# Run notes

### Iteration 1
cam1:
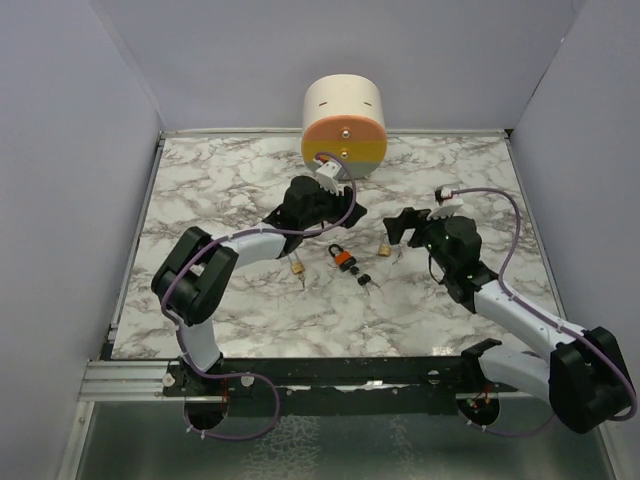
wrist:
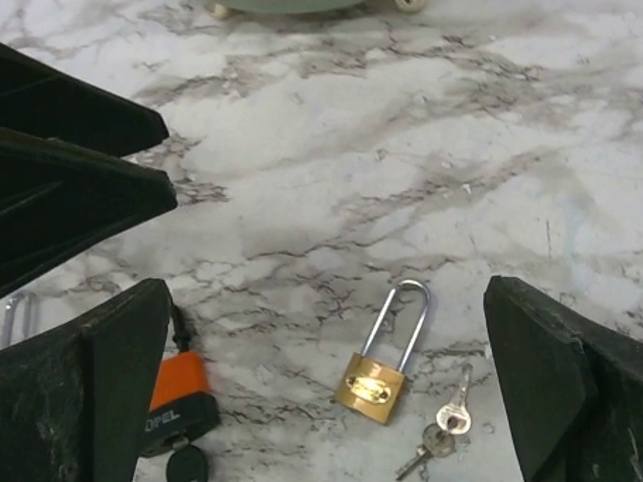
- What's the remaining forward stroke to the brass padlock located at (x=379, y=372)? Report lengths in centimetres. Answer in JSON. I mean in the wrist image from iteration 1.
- {"result_cm": 4}

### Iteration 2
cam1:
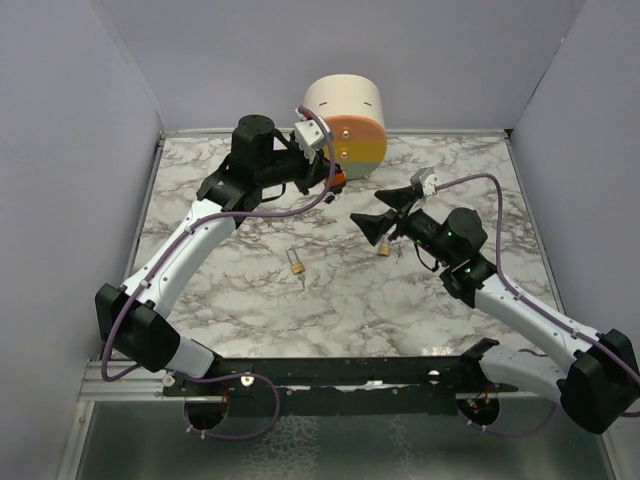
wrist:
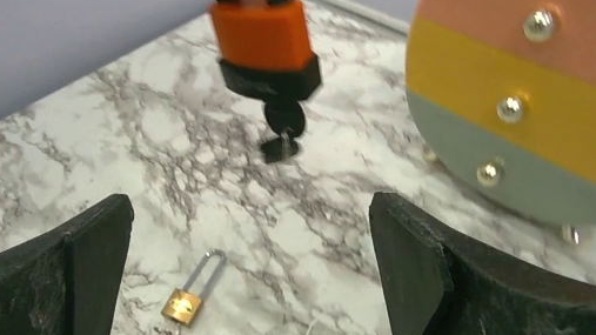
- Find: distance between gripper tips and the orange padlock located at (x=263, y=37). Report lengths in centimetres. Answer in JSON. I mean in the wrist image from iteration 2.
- {"result_cm": 7}
